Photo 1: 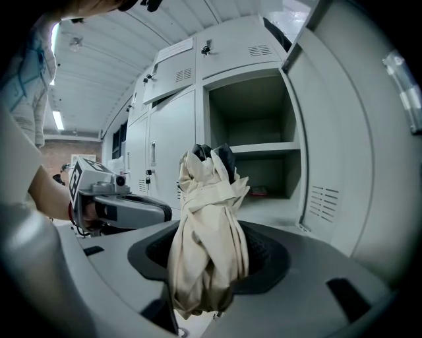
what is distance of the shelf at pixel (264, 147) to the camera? around 25.8 cm
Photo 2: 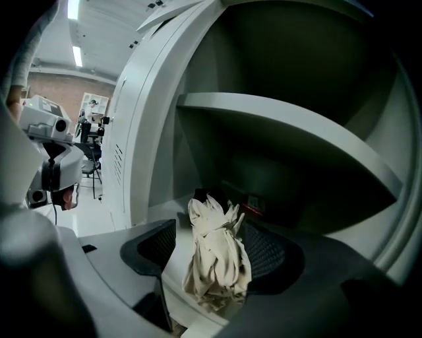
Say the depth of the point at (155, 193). around 17.6 cm
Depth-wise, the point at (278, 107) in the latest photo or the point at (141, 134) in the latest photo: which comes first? the point at (278, 107) in the latest photo
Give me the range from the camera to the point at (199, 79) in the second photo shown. around 14.5 cm
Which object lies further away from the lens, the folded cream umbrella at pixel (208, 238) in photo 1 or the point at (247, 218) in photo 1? the point at (247, 218) in photo 1
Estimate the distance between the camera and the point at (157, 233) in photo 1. around 6.9 cm
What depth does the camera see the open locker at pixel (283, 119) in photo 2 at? around 7.1 cm
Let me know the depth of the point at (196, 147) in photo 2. around 22.4 cm
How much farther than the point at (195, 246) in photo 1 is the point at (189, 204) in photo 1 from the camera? around 2.8 cm
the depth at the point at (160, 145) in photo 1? around 36.9 cm
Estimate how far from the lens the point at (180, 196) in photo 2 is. around 24.6 cm
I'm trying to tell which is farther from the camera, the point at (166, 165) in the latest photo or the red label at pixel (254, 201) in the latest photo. the red label at pixel (254, 201) in the latest photo
